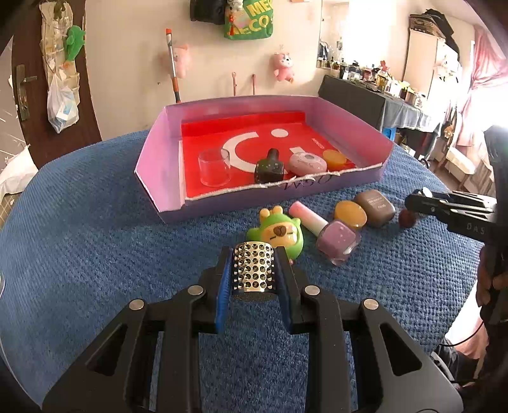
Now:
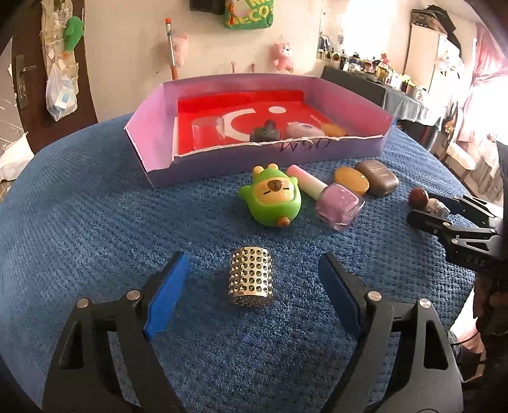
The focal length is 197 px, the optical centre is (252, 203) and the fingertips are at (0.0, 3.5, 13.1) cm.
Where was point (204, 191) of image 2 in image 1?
[213, 228]
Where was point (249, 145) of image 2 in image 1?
[256, 188]
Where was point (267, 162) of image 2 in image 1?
[271, 199]
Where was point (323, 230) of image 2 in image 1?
[322, 265]
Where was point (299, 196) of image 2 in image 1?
[301, 237]
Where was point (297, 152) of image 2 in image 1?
[300, 188]
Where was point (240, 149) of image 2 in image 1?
[247, 192]
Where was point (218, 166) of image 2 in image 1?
[226, 205]
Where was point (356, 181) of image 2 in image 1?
[354, 215]
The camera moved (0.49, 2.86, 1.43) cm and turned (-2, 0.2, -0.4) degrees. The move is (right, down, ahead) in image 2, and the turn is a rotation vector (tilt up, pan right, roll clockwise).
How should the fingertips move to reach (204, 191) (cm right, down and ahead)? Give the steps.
Match in image 1: (213, 228)
Lens distortion: small
With the camera's turn undone = (213, 228) rotated by (2, -0.2, 0.4) degrees = (212, 221)
Parallax in y = 221 − 191 = 30 px
Pixels from centre = 221 − 203 = 18 px
Depth = (focal length × move down − pixels from centre × move ahead) ÷ parallax = (197 × 2.86 − 18 × 1.43) ÷ 30 = (563.42 − 25.74) ÷ 30 = 537.68 ÷ 30 = 17.9 cm
Right of the camera = (x − centre x) × depth ÷ focal length = (204 − 252) × 17.9 ÷ 197 = -4.4 cm
Down from the camera = (y − centre y) × depth ÷ focal length = (191 − 203) × 17.9 ÷ 197 = -1.1 cm
From the fingertips = (right, down, depth) − fingertips = (-4.4, -1.1, 17.9) − (0.0, 3.5, 13.1) = (-4.4, -4.6, 4.8) cm
Is that point where the fingertips would close? no
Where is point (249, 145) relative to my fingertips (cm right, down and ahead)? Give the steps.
Match in image 1: (256, 188)
Lens distortion: small
With the camera's turn undone = (256, 188) rotated by (2, -0.2, 0.4) degrees = (255, 181)
Parallax in y = 181 − 145 = 36 px
Pixels from centre = 181 − 203 = -22 px
Depth = (focal length × move down − pixels from centre × move ahead) ÷ parallax = (197 × 2.86 − (-22) × 1.43) ÷ 36 = (563.42 − (-31.46)) ÷ 36 = 594.88 ÷ 36 = 16.5 cm
Right of the camera ≈ -0.2 cm
Down from the camera ≈ -5.0 cm
From the fingertips = (right, down, depth) − fingertips = (-0.2, -5.0, 16.5) − (0.0, 3.5, 13.1) = (-0.2, -8.5, 3.4) cm
Is that point where the fingertips would close? no
